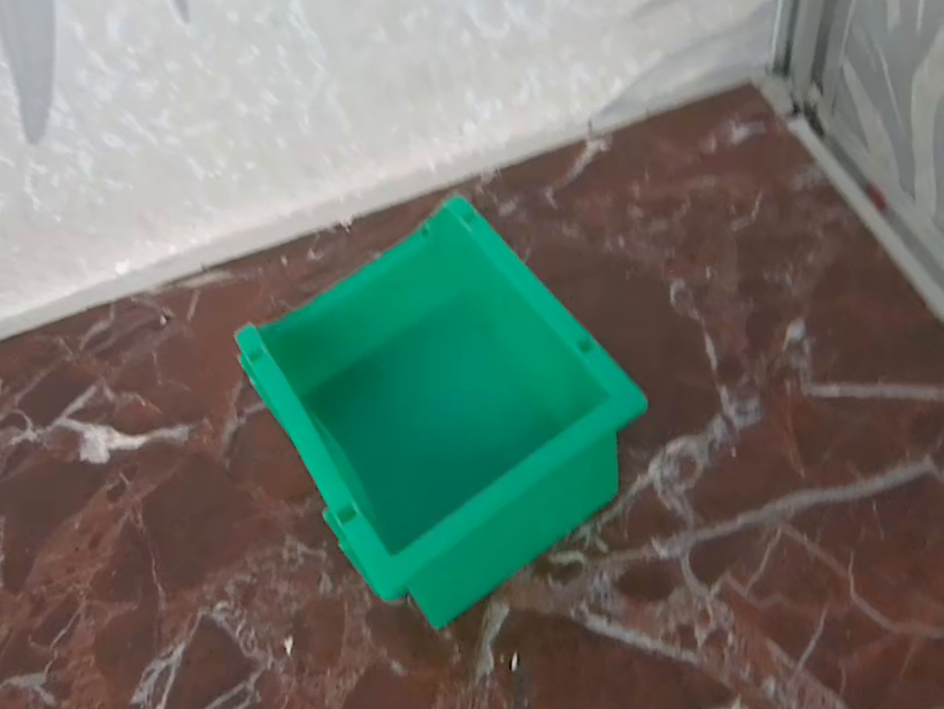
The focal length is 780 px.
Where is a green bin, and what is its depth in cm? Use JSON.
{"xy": [451, 404], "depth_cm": 40.4}
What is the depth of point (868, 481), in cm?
34.4
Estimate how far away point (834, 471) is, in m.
0.350
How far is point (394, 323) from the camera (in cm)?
42.9
